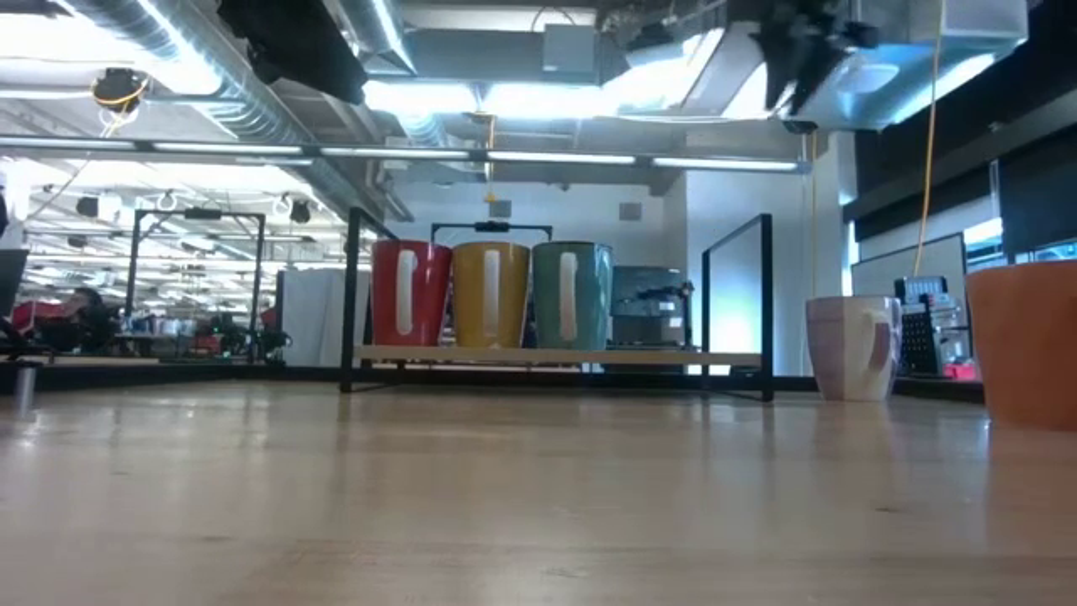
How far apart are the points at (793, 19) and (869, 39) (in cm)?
12.0
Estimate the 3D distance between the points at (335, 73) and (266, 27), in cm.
4.6
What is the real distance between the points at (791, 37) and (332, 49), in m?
0.405
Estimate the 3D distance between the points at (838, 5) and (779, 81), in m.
0.078
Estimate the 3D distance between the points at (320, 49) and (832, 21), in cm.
49.1
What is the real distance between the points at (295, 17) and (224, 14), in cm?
6.1
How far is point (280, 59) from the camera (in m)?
0.399
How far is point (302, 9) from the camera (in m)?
0.362
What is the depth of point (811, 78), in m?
0.571
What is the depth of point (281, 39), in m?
0.353
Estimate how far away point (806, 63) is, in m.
0.576
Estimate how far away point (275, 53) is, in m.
0.399
